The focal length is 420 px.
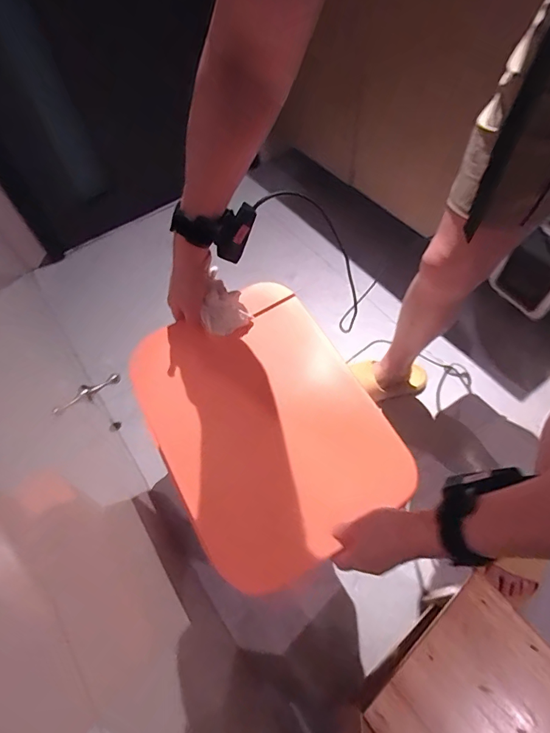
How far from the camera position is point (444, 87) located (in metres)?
1.07

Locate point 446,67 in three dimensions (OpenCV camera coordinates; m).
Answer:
(0.430, -0.750, 1.050)

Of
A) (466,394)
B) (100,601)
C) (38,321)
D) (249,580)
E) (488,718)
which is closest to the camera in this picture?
(249,580)

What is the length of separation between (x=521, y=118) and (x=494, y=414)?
0.71 m

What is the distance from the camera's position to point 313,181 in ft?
3.71

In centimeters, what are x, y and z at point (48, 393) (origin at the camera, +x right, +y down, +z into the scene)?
(-67.5, 8.1, 124.9)

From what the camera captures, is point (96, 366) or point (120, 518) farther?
point (96, 366)

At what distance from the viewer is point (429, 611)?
0.71 metres

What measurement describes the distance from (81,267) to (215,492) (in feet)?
3.63

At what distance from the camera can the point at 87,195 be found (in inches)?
54.97

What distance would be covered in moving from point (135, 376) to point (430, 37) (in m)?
1.07

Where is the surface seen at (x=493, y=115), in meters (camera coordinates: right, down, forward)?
(0.266, -0.307, 0.510)

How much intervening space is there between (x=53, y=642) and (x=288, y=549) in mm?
477

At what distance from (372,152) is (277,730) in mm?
1288

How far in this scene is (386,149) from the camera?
113.7 cm

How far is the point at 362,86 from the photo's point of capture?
1.05 m

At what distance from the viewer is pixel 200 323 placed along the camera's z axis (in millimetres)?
560

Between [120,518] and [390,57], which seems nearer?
[120,518]

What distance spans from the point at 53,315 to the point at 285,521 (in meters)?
1.13

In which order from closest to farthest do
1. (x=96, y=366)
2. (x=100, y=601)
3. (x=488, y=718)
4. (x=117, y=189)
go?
(x=488, y=718)
(x=100, y=601)
(x=96, y=366)
(x=117, y=189)

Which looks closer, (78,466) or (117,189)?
(78,466)

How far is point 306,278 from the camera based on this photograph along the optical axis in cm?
119.2

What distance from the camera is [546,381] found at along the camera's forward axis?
1.01 m
